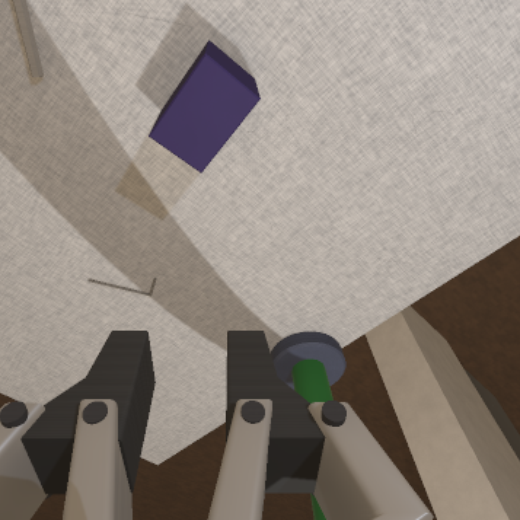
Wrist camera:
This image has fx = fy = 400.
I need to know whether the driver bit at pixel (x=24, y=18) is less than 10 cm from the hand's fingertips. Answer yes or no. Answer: no
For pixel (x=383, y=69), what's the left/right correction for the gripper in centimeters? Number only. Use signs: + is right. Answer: +13
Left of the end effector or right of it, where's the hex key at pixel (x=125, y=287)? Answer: left
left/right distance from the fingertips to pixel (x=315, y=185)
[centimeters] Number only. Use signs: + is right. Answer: +9
